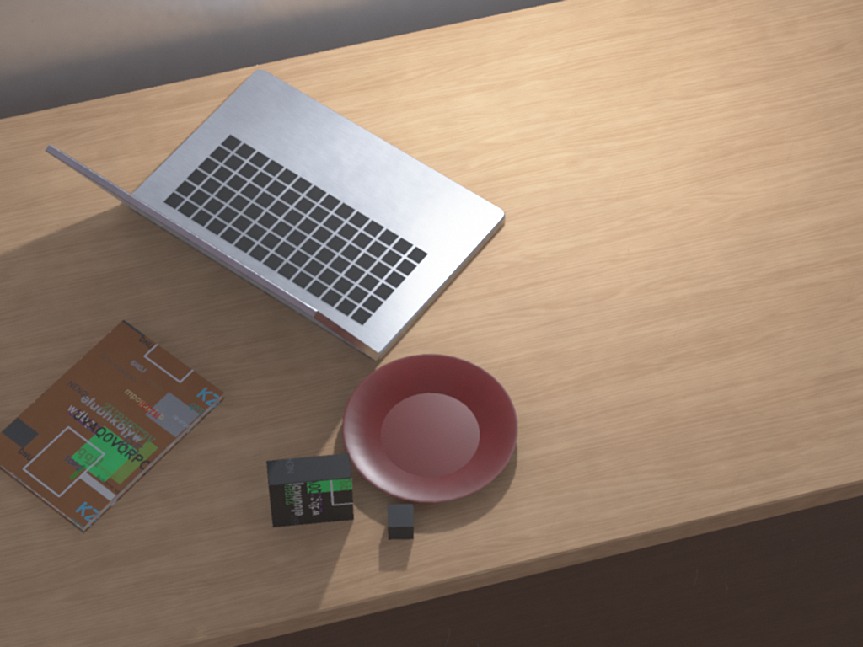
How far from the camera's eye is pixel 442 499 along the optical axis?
2.67 metres

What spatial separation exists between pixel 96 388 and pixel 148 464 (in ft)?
0.35

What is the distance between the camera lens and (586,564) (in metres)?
3.63

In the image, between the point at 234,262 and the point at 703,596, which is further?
the point at 703,596

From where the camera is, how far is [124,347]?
9.137 feet

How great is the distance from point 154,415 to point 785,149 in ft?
2.41

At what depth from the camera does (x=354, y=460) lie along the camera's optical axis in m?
2.70

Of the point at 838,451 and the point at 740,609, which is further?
the point at 740,609

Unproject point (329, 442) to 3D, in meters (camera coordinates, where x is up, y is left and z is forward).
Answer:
(-0.118, 0.101, 2.733)

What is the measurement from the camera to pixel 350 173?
2908mm

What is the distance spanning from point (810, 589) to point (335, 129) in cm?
105.4

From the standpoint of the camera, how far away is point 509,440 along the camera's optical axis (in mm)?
2714

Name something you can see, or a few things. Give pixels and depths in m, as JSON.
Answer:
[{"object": "laptop", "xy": [313, 212], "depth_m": 2.877}, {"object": "block", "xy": [400, 521], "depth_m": 2.653}]

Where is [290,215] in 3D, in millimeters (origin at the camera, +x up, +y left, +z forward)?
(113, 147, 2876)

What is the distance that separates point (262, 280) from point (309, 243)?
253mm

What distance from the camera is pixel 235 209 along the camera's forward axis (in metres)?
2.88

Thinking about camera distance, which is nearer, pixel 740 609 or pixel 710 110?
pixel 710 110

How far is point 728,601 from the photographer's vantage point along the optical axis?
3600 millimetres
